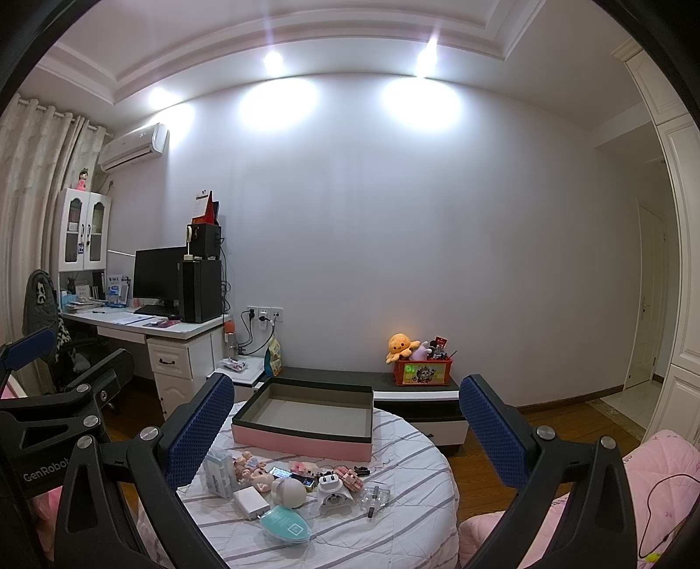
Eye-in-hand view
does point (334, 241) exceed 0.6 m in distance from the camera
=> yes
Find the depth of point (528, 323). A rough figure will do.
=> approximately 1.6 m
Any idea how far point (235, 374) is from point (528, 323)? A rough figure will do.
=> approximately 1.9 m
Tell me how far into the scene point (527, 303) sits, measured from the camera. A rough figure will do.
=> approximately 1.6 m
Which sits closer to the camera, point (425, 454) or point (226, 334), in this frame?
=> point (425, 454)
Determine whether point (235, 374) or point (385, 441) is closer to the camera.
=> point (385, 441)
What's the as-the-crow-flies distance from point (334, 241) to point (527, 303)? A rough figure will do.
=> approximately 1.4 m
